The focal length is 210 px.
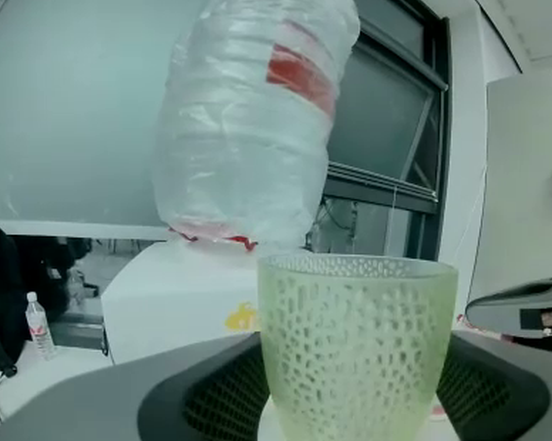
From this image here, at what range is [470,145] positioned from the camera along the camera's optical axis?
85.4cm

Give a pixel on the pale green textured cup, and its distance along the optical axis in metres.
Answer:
(354, 364), 0.065 metres

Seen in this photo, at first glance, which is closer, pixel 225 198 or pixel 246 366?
pixel 246 366

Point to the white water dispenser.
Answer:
[184,293]

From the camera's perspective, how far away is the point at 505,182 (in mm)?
659

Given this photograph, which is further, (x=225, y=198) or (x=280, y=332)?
(x=225, y=198)

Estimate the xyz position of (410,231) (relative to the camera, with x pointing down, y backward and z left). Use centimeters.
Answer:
(7.2, -123.7, -88.5)

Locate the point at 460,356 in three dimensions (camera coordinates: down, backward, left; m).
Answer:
(0.062, -0.061, -0.076)

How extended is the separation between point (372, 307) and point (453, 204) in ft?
4.389

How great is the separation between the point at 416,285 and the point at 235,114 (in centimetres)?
22.5

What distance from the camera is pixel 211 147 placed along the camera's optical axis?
0.732 ft

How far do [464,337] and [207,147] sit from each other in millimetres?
259

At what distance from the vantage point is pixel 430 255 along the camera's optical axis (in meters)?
1.082

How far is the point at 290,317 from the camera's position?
76 millimetres

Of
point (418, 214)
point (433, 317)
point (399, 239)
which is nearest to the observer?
point (433, 317)

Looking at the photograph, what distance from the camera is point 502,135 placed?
0.664m

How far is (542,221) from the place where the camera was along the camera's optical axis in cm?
47.4

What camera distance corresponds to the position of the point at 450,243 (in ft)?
3.154

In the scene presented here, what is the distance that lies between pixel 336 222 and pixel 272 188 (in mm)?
1034
